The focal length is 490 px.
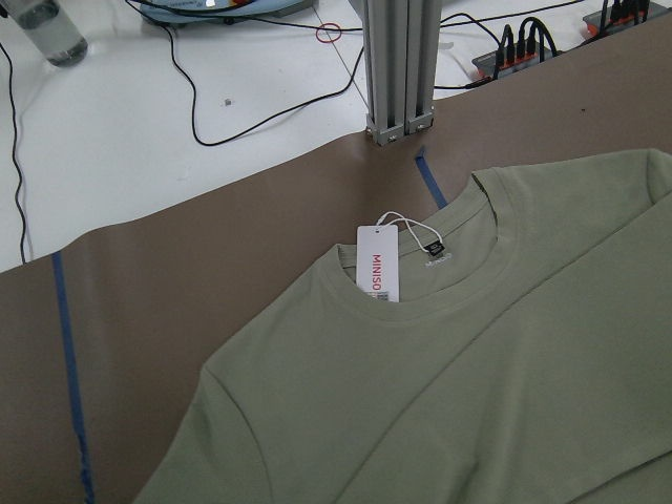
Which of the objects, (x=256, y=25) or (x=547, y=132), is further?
(x=256, y=25)

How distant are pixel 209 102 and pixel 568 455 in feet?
2.095

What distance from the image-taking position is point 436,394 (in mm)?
413

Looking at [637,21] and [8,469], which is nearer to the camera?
[8,469]

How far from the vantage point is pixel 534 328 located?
42.7 centimetres

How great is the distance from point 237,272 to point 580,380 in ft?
1.070

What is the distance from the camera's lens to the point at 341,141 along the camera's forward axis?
539 mm

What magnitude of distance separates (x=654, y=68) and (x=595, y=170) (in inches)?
6.21

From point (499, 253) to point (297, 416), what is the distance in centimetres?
24.0

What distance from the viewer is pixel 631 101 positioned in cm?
51.9

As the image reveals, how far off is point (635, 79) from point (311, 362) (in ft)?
1.520

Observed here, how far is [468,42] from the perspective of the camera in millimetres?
715

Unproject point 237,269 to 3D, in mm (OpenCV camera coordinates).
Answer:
(-101, 19, 491)

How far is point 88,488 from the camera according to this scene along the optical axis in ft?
1.379

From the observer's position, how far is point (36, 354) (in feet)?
1.569

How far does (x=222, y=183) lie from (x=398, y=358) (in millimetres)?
366

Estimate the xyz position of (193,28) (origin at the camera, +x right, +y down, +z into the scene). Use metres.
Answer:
(-0.237, -0.366, 0.800)

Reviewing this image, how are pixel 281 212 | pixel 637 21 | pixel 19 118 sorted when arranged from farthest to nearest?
pixel 19 118, pixel 637 21, pixel 281 212

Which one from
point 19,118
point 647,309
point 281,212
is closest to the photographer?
point 647,309

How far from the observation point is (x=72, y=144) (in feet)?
2.378

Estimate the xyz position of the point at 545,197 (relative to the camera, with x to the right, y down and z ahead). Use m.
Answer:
(0.207, -0.052, 0.482)

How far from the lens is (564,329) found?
0.425 meters

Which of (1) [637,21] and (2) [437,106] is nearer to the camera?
(2) [437,106]
